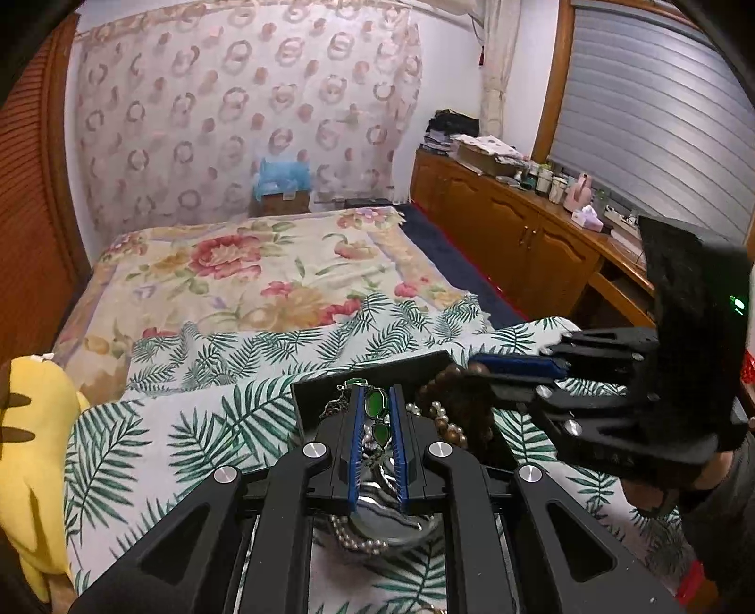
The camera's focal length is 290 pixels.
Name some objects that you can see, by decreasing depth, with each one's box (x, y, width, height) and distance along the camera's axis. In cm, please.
- wooden cabinet: [410, 154, 35, 63]; 197.4 cm
- black box: [343, 198, 51, 11]; 193.5 cm
- wooden cabinet: [436, 166, 51, 100]; 167.1 cm
- cardboard box: [250, 190, 60, 26]; 160.2 cm
- blue plastic bag: [254, 158, 57, 43]; 160.1 cm
- cardboard box: [452, 143, 65, 34]; 152.4 cm
- wooden cabinet: [477, 189, 61, 115]; 138.8 cm
- wooden cabinet: [513, 215, 86, 104]; 115.5 cm
- pink bottle: [563, 173, 29, 39]; 113.7 cm
- tissue box: [571, 207, 32, 26]; 103.8 cm
- floral bed: [55, 207, 408, 197]; 87.0 cm
- black box: [292, 351, 160, 90]; 20.0 cm

